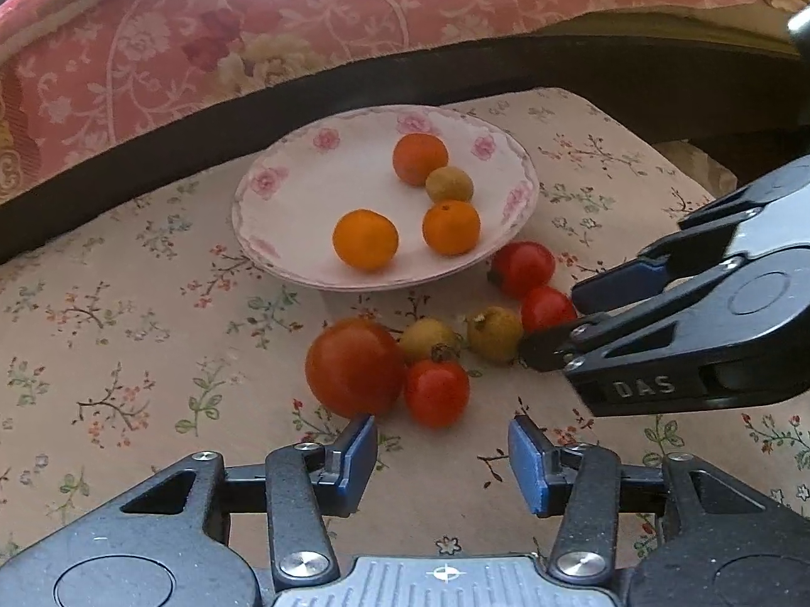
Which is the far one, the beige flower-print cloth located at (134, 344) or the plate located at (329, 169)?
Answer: plate
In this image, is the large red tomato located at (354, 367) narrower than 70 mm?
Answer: Yes
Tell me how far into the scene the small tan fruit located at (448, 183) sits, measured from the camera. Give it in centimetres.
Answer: 27.1
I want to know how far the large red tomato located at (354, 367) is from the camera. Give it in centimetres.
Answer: 18.5
